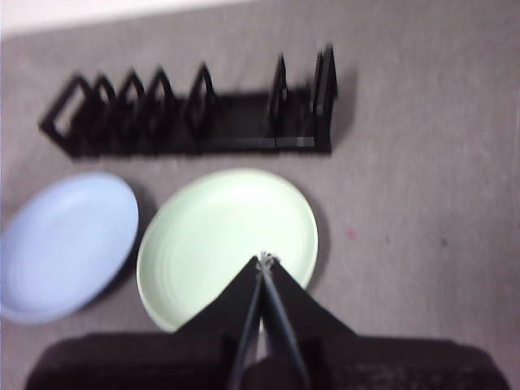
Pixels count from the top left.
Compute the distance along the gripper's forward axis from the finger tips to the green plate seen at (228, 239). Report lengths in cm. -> 27.0
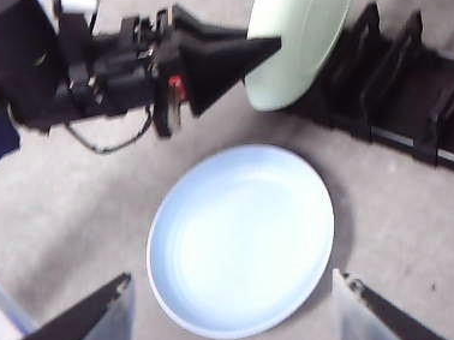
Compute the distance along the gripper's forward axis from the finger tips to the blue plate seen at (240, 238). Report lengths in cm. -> 39.0
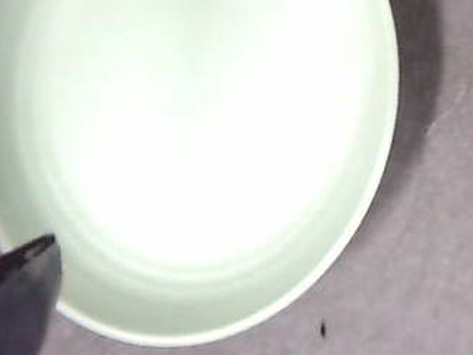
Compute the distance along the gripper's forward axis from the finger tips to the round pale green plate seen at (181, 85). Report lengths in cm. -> 16.8
